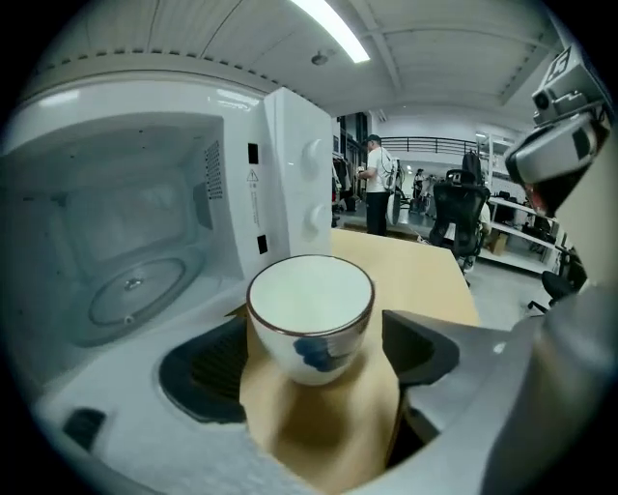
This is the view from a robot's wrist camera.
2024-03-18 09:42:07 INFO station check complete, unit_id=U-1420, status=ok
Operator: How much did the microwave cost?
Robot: I can't tell the microwave's price from the photo.
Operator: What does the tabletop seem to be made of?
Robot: It seems to be made of light-coloured wood or a wood-look board.
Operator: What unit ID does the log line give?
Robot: The log line gives the unit ID U-1420.
Operator: what is the distance from camera to the surface at (217, 217) minus the distance to the surface at (333, 323)
Use a full sentence.
Robot: Depth-wise, the surface at (217, 217) exceeds the surface at (333, 323) by 0.082 m.
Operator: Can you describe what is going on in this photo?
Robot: A white cup with a blue design and a brown rim is between the dark pads of a gripper, next to an open white microwave on a light wooden table. Behind it is a large workspace with a person in a white shirt and dark cap, a black office chair and white shelves. Part of another robot arm or similar machine shows at the right.
Operator: Report the depth value at the cup located at (311, 314). Use a full sentence.
Robot: In camera coordinates, the cup located at (311, 314) has a depth of 0.081 m.
Operator: Tell me how far into the scene the surface at (249, 143) sits, measured from the camera. Use a full sentence.
Robot: The surface at (249, 143) appears at a camera distance of 0.129 m.
Operator: Tell me the distance between the camera and the surface at (256, 182). Use a full sentence.
Robot: The surface at (256, 182) lies at roughly 0.147 m from the camera.
